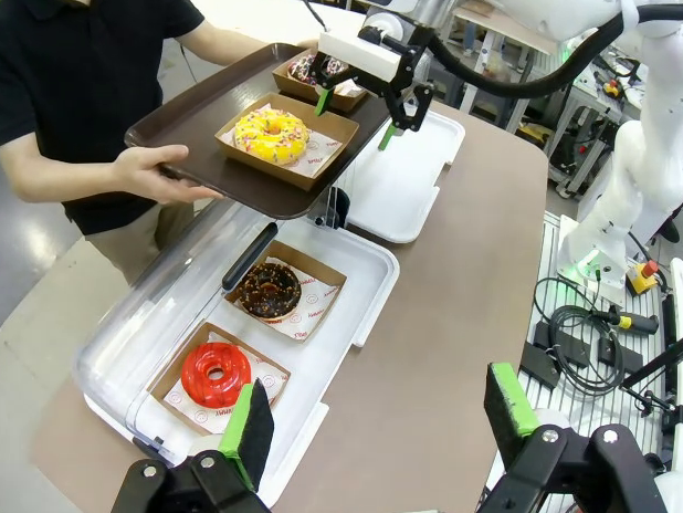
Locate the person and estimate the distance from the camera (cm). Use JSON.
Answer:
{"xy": [71, 76], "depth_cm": 46.2}

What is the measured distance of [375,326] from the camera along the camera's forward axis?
23.54 inches

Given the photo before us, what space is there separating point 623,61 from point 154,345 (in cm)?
334.5

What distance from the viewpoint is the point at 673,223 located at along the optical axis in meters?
2.457

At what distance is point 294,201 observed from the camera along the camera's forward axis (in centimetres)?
44.7

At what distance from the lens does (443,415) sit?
1.736ft

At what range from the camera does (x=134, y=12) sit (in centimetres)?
49.7

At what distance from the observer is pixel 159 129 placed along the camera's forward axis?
0.500 metres

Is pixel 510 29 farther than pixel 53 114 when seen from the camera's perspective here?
Yes

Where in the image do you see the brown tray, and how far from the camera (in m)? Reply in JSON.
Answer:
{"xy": [197, 121], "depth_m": 0.527}

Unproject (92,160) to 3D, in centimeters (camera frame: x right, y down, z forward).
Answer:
(-42.8, -16.6, 58.4)

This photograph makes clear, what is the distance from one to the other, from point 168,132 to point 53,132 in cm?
21.5

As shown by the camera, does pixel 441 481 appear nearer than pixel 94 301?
Yes

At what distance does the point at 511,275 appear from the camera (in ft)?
2.301

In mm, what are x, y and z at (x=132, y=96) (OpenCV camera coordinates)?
(-357, -275, 584)

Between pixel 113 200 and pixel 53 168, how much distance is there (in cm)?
23.1

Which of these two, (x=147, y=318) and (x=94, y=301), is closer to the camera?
(x=147, y=318)

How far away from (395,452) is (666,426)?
0.756m

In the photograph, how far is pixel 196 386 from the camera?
46.4 cm
